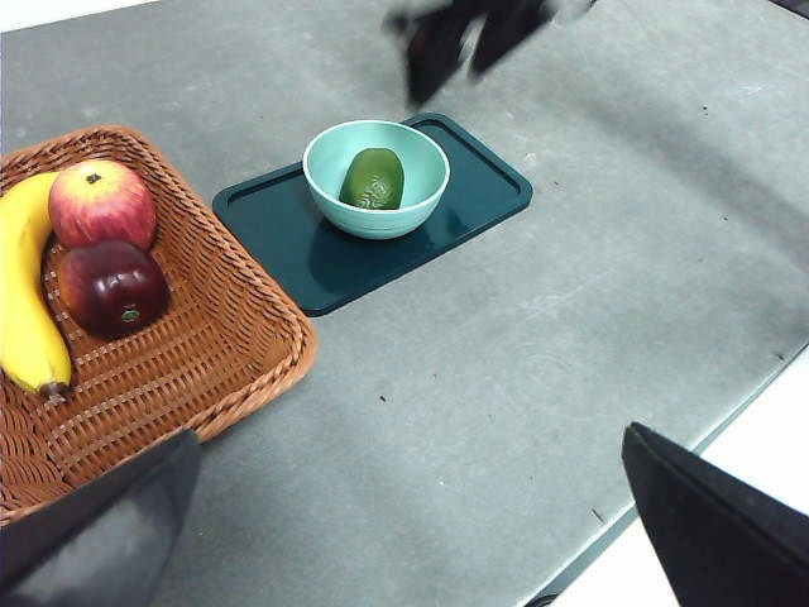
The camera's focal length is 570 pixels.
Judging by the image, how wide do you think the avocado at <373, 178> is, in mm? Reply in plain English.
The width of the avocado at <373, 178> is 48 millimetres.
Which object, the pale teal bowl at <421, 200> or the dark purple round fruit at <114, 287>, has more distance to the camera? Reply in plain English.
Out of the pale teal bowl at <421, 200> and the dark purple round fruit at <114, 287>, the one further from the camera is the pale teal bowl.
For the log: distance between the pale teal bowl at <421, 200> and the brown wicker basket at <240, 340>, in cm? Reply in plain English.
The real-world distance between the pale teal bowl at <421, 200> and the brown wicker basket at <240, 340> is approximately 19.5 centimetres.
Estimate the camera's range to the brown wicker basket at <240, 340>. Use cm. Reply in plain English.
From the lens, the brown wicker basket at <240, 340> is about 40.3 centimetres away.
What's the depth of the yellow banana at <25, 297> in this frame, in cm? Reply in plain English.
In camera coordinates, the yellow banana at <25, 297> has a depth of 37.2 centimetres.
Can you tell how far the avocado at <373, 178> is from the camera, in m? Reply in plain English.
Along the camera's viewing axis, the avocado at <373, 178> is 0.475 metres out.
